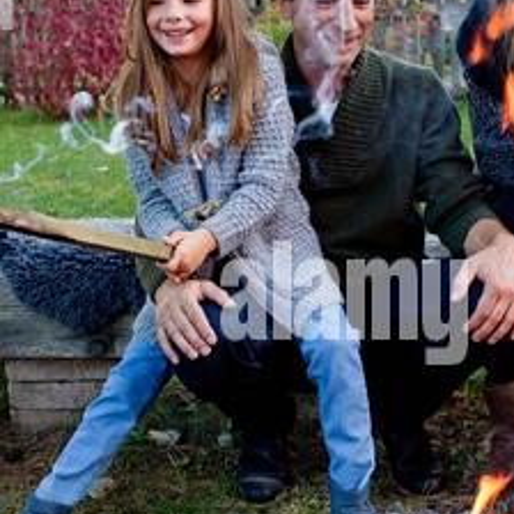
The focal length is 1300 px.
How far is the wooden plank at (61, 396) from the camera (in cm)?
404.3
